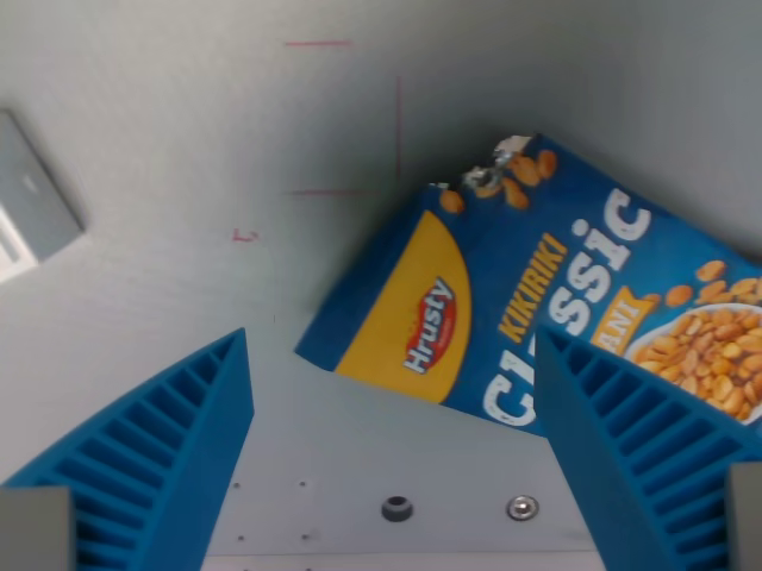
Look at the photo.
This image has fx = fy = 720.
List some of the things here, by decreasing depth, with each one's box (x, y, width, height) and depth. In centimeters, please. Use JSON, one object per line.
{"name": "blue peanut snack bag", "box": [296, 136, 466, 299], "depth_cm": 32.2}
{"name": "white plastic box", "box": [0, 111, 82, 171], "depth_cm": 30.9}

